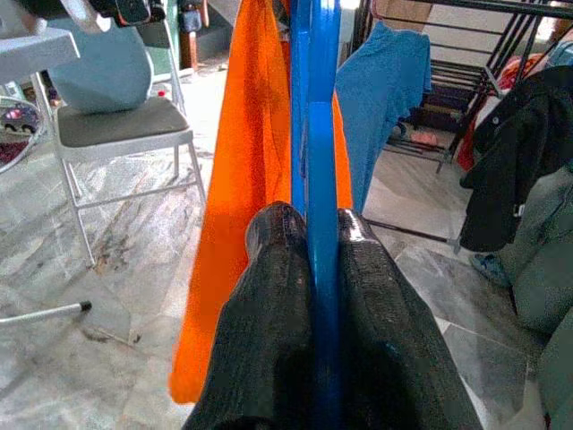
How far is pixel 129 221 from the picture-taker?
1285 mm

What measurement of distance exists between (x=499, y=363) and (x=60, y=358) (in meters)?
1.118

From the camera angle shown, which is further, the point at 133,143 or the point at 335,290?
the point at 133,143

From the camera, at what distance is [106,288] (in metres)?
1.058

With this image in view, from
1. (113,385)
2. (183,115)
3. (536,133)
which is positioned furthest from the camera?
(183,115)

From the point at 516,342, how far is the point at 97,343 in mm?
1125

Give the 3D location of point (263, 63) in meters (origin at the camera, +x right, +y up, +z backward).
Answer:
(-0.011, 0.076, -0.189)

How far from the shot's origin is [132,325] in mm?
971

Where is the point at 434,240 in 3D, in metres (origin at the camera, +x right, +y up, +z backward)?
(0.542, -0.110, -1.324)

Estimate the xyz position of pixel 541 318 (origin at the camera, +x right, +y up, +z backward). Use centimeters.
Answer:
(66.4, -28.1, -94.3)

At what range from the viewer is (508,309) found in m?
1.103

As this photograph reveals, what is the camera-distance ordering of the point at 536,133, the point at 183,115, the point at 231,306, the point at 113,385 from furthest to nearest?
the point at 183,115, the point at 113,385, the point at 536,133, the point at 231,306

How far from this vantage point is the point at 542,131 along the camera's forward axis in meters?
0.637

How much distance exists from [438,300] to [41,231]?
51.54 inches

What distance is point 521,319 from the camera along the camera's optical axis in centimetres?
101.6

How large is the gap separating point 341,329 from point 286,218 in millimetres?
27

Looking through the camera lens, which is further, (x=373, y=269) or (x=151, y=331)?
(x=151, y=331)

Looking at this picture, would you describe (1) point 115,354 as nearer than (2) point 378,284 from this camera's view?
No

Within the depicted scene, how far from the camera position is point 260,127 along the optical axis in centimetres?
19.1

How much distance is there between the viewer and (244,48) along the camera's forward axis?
0.191m

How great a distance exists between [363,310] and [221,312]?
0.079 feet

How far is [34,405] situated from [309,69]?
40.68 inches

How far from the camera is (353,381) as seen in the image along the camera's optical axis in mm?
61
